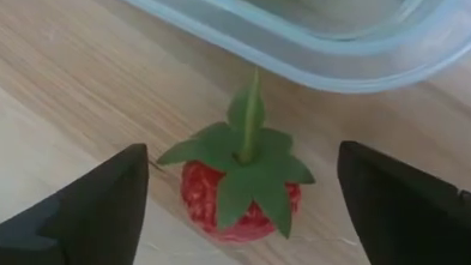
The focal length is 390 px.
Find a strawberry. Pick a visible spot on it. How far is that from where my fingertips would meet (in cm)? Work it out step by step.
Where the fingertips would meet: pixel (245, 156), depth ≈ 10.9 cm
Strawberry: pixel (245, 173), depth ≈ 10.4 cm
Forward = object depth - fingertip depth = 10.4 - 10.9 = -0.5 cm
Right of the fingertips ≈ -0.1 cm
Down from the fingertips ≈ 0.4 cm
Distance = √(forward² + right² + down²) = √((-0.5)² + (-0.1)² + 0.4²) = 0.6 cm
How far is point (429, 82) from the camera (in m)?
0.11
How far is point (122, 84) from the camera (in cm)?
12.8
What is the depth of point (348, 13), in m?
0.11
